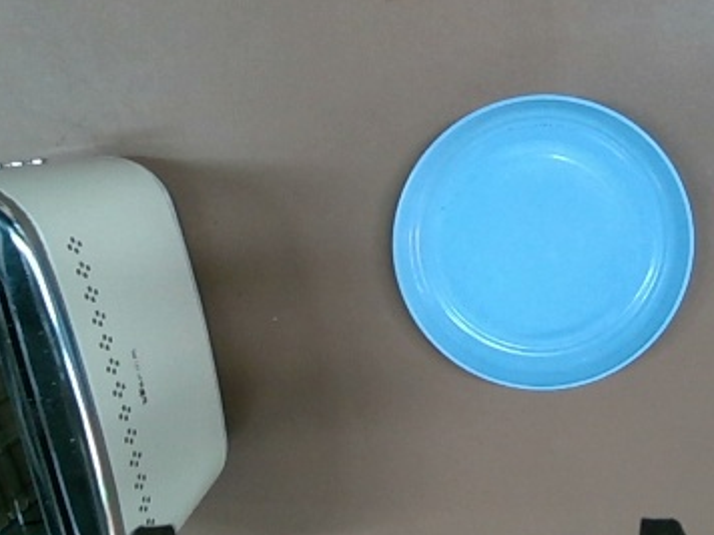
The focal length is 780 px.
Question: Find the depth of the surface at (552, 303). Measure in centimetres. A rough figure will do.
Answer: 52 centimetres

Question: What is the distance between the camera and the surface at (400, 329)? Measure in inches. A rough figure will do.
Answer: 22 inches

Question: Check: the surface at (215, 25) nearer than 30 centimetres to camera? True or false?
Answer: False

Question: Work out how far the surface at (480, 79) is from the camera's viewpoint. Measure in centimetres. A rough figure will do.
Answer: 51 centimetres

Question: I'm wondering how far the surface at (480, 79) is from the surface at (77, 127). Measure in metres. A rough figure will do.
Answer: 0.28 metres

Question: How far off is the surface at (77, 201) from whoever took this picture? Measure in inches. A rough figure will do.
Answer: 17 inches

